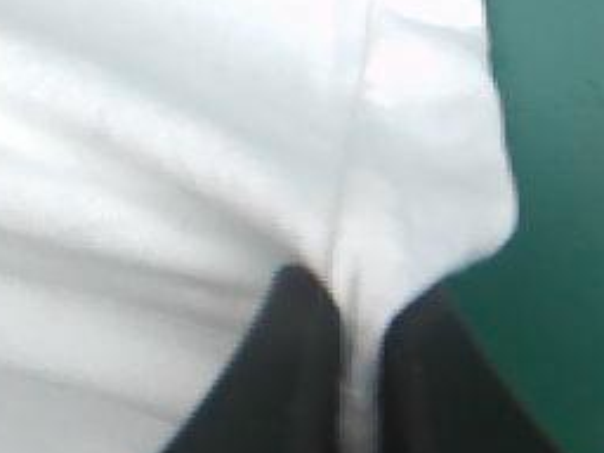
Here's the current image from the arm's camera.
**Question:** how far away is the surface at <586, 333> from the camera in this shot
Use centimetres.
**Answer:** 20.1 cm.

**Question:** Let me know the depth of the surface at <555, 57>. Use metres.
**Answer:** 0.201 m.

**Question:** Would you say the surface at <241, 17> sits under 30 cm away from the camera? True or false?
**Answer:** True.

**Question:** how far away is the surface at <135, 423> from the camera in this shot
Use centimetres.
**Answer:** 20.6 cm.

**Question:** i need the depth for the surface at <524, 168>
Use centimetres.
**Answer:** 20.3 cm.

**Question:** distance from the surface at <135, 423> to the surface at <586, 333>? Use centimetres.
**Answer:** 7.8 cm.

